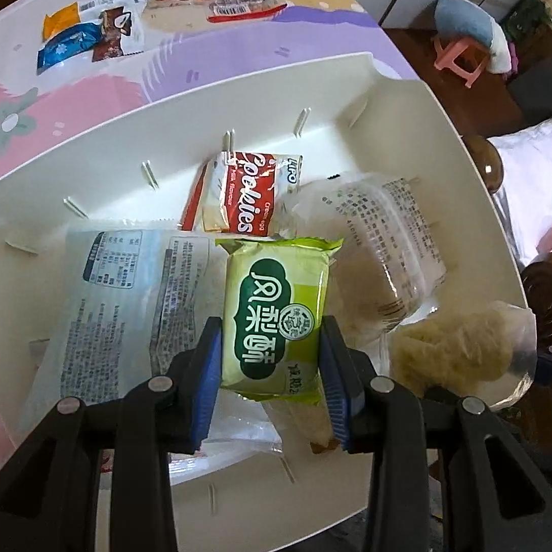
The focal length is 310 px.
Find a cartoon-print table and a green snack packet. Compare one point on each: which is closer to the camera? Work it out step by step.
Cartoon-print table: at (65, 97), depth ≈ 22.2 cm
Green snack packet: at (276, 309), depth ≈ 11.1 cm
Depths: 11.1 < 22.2
Closer to the camera: green snack packet
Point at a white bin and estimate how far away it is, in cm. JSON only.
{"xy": [444, 127], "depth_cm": 17.2}
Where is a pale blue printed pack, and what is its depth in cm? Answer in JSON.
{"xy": [126, 300], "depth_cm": 15.2}
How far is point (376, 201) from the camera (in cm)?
18.3
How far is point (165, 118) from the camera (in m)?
0.15
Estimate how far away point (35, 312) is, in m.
0.18
